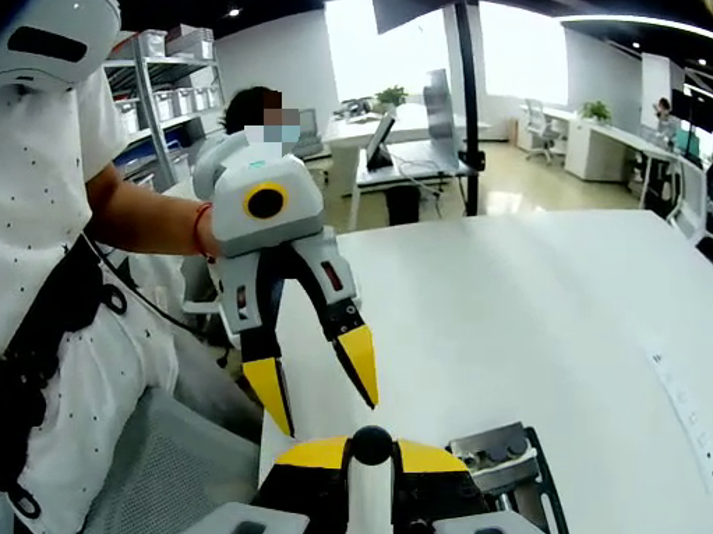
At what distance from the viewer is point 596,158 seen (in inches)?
100.87

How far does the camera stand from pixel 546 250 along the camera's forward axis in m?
0.53

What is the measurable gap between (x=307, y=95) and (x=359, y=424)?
428.5cm

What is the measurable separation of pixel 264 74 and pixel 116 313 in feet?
14.44

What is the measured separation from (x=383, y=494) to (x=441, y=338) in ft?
0.75

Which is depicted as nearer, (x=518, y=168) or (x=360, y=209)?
(x=360, y=209)

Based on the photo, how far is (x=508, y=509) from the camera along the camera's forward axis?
171 millimetres

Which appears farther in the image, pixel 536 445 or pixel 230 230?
pixel 536 445

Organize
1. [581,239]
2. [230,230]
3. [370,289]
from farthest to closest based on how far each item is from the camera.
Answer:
1. [581,239]
2. [370,289]
3. [230,230]

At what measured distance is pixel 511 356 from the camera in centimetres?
35.1

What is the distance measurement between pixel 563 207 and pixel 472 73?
2277 mm

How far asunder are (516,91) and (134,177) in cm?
485.8

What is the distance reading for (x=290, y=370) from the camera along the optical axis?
39.1cm

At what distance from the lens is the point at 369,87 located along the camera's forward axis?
359.6 centimetres

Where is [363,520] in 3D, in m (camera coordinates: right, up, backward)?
(0.005, -0.251, -0.214)

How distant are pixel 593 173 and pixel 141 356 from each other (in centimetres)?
421.2

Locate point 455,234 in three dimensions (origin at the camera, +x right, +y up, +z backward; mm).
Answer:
(215, 73, -618)

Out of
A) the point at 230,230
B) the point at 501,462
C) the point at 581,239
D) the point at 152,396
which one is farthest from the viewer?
the point at 581,239

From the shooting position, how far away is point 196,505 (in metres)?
0.20

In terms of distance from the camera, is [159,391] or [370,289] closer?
[159,391]

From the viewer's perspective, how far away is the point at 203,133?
7.723 feet

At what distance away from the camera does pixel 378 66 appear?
11.213ft

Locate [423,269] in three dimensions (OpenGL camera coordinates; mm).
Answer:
(123, -4, -533)
